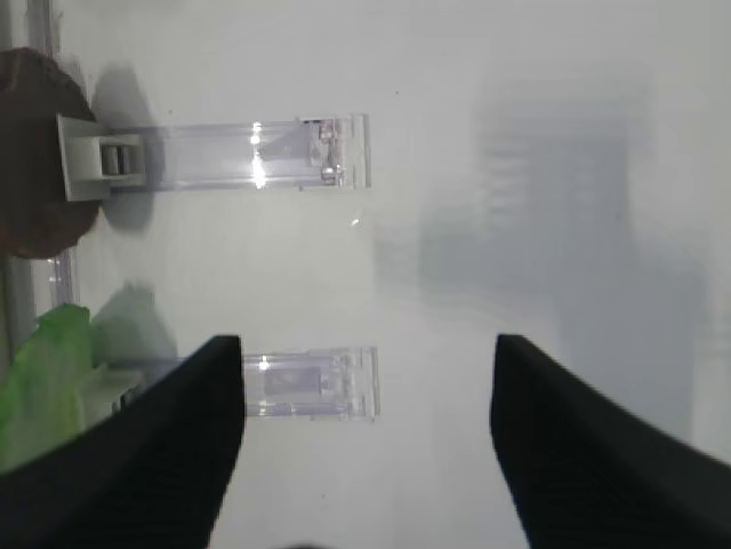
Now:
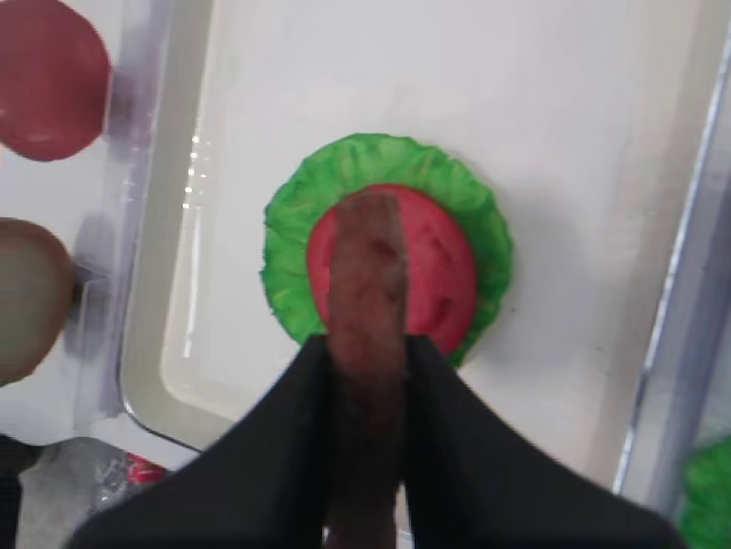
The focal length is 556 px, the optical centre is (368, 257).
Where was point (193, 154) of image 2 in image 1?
out of view
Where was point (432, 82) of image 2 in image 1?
out of view
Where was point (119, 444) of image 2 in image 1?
out of view
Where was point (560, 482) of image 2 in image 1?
on the gripper
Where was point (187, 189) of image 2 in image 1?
out of view
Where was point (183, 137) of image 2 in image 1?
out of view
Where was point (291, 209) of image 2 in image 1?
out of view
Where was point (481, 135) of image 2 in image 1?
out of view
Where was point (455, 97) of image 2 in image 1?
out of view
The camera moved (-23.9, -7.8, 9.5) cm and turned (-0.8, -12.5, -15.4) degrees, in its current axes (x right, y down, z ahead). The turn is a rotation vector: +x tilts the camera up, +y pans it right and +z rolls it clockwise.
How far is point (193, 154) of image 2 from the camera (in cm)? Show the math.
Match in image 1: out of view, so can't triangulate
Depth ≈ 30.9 cm
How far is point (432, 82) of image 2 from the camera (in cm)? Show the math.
Match in image 1: out of view, so can't triangulate
Depth ≈ 26.7 cm
